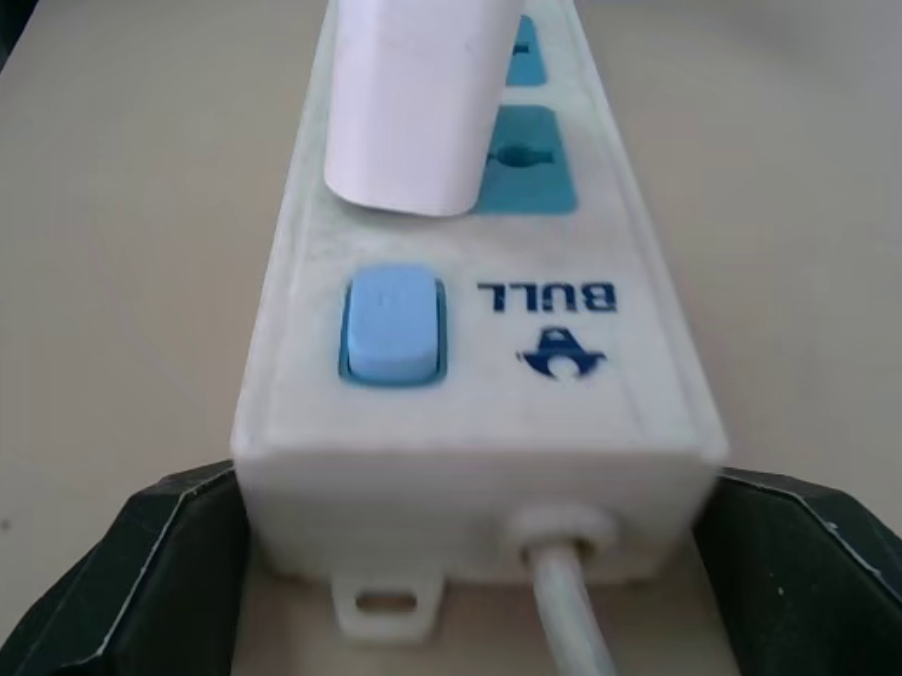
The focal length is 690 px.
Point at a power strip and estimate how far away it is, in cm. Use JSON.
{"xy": [475, 386], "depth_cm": 7.9}
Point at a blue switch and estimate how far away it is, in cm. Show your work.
Position in the image: (393, 329)
Opposite edges: (343, 325), (444, 325)
Size in pixels = 444 - 343 = 101 px
Physical size ≈ 1.2 cm
Distance = focal length * physical size / size in pixels = 690 * 1.2 / 101 = 8.2 cm
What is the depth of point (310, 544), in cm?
8.6
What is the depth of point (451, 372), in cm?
8.1
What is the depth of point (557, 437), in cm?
7.4
